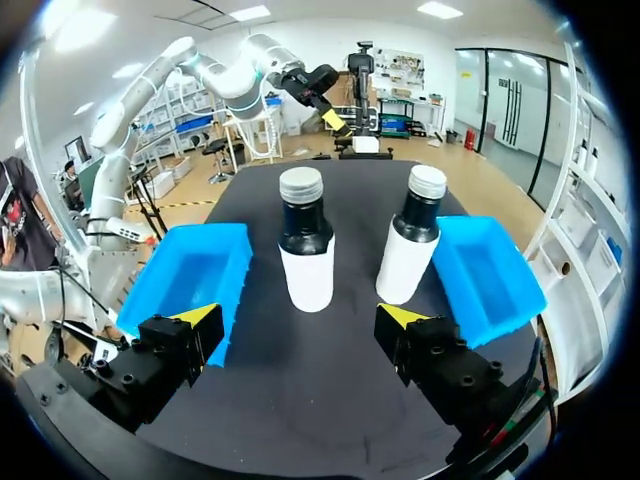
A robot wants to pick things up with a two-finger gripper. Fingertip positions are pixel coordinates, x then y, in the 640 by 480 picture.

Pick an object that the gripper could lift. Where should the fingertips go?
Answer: [[271, 210], [335, 204]]

